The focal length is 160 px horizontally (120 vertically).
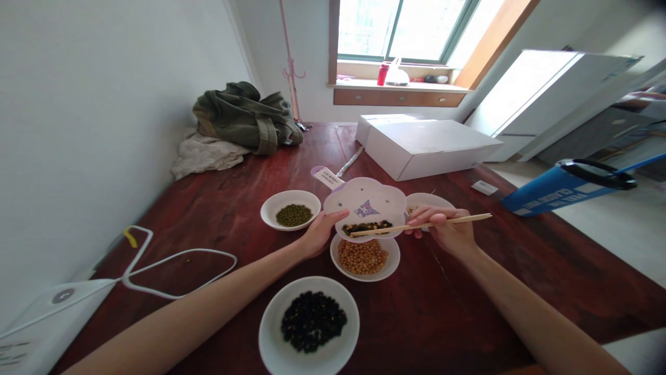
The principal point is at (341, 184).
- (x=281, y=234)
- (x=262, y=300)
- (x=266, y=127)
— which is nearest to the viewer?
(x=262, y=300)

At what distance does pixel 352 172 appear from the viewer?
528 mm

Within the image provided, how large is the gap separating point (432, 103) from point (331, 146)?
191.6 centimetres

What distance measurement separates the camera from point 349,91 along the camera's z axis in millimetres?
1582

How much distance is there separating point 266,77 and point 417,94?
1452mm

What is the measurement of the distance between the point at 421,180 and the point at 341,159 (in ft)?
0.902

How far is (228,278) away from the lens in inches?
9.30

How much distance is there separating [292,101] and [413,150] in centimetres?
142.3

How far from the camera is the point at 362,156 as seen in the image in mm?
602

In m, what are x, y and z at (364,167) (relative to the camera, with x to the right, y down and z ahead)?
(0.076, -0.076, 0.553)

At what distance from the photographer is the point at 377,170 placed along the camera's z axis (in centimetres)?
54.3

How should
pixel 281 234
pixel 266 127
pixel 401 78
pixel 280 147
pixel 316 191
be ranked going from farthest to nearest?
pixel 401 78 > pixel 280 147 > pixel 266 127 > pixel 316 191 > pixel 281 234

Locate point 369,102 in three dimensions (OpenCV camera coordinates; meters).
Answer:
(0.287, -1.089, 1.654)

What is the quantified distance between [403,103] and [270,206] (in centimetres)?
205.8

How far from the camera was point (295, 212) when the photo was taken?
37.6 cm

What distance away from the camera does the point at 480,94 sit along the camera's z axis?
6.012 feet

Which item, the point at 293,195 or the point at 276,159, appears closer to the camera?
the point at 293,195

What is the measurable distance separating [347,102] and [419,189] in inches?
63.89

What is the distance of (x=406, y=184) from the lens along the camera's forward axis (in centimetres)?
49.6

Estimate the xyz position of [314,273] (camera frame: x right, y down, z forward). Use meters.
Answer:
(-0.053, 0.230, 0.323)

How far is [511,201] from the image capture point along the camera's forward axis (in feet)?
1.443

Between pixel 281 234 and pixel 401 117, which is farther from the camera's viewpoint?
pixel 401 117
